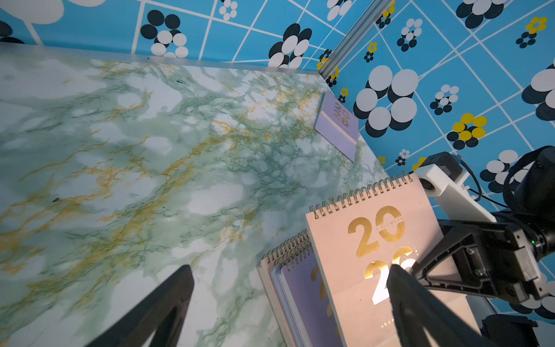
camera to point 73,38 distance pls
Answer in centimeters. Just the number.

28.9

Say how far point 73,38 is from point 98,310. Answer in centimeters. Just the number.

33.8

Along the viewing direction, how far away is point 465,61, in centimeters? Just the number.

52.2

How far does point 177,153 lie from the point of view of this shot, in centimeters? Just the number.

29.6

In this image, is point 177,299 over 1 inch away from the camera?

Yes

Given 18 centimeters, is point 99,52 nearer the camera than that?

No

